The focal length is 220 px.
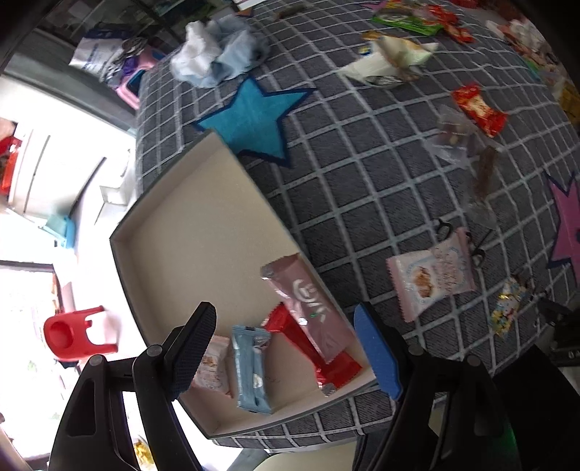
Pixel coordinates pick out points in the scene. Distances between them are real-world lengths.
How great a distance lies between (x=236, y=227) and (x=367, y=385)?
0.601ft

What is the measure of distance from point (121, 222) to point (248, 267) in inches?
7.24

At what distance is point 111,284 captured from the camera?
3.635 ft

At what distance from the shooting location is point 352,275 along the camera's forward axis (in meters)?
0.182

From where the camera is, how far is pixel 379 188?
180mm

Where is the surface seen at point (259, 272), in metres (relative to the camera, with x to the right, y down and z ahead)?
(-0.024, 0.024, 0.203)

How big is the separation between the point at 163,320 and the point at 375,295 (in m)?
0.234

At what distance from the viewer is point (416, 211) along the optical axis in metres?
0.169

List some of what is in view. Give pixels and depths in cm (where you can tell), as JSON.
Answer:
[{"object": "red plastic stool", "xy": [74, 334]}, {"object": "shallow grey cardboard tray", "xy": [174, 188], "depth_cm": 24.0}]

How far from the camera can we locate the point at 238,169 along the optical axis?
22.0 centimetres

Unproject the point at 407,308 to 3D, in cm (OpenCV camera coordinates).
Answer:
(10.0, 5.0, 15.7)

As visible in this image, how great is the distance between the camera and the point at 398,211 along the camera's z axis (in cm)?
17.5

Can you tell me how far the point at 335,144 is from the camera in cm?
19.6

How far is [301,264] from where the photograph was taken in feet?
0.600

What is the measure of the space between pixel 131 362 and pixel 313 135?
0.747 feet

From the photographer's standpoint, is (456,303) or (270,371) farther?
(270,371)

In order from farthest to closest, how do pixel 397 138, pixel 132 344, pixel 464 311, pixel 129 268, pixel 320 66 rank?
pixel 132 344, pixel 129 268, pixel 320 66, pixel 397 138, pixel 464 311

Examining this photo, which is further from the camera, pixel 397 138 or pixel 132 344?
pixel 132 344
